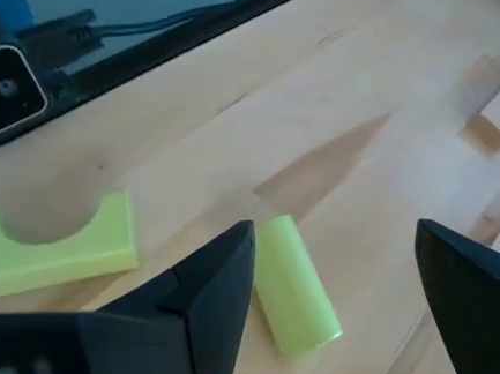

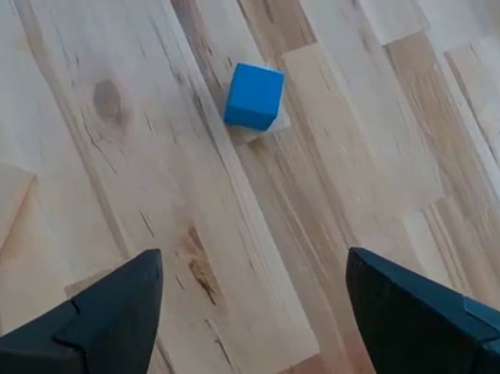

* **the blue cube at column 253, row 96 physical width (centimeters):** 3
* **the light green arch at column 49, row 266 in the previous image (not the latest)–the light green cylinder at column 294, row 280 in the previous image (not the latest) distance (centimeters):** 10
